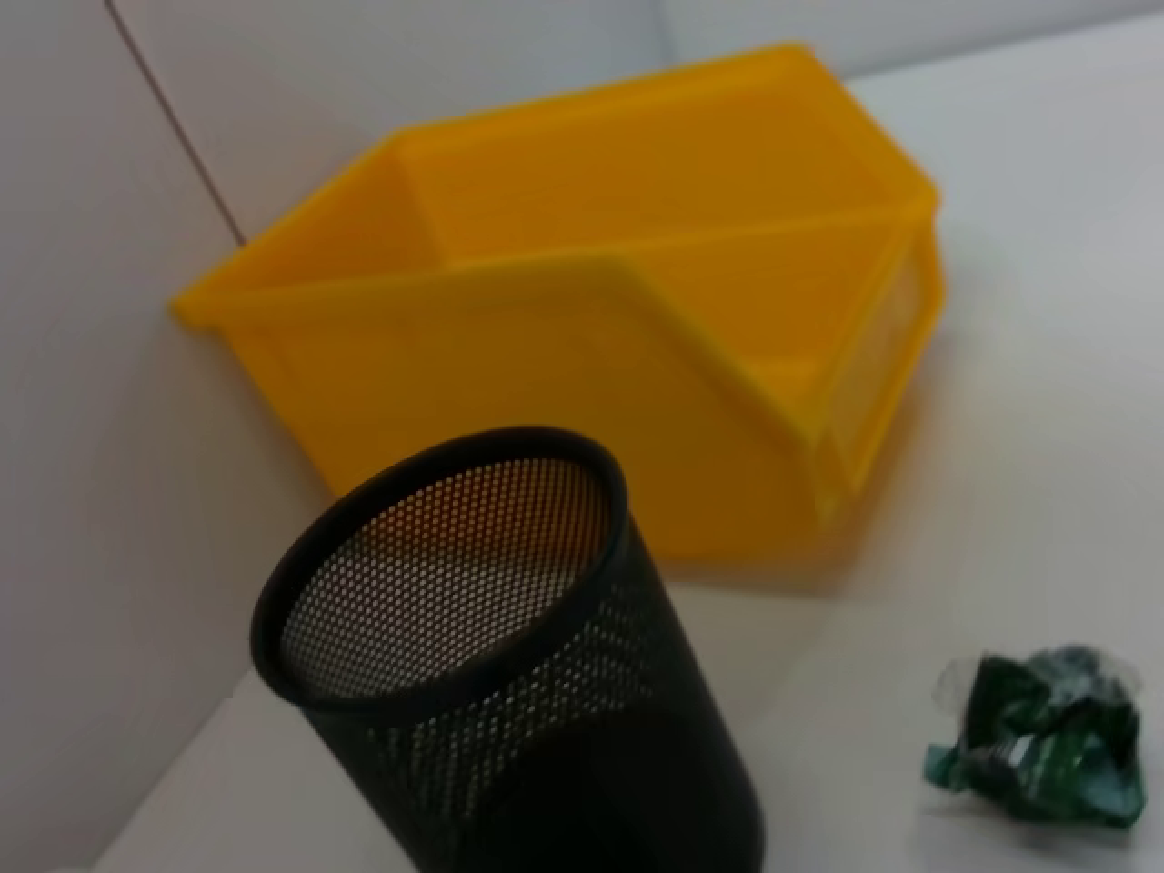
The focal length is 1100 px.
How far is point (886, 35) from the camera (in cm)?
66.0
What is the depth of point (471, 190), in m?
0.442
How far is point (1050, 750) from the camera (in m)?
0.222
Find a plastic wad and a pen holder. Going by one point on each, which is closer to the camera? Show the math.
Plastic wad: pixel (1041, 737), depth ~ 22.5 cm
Pen holder: pixel (511, 692), depth ~ 19.4 cm
Comparison: 19.4 < 22.5
Answer: pen holder
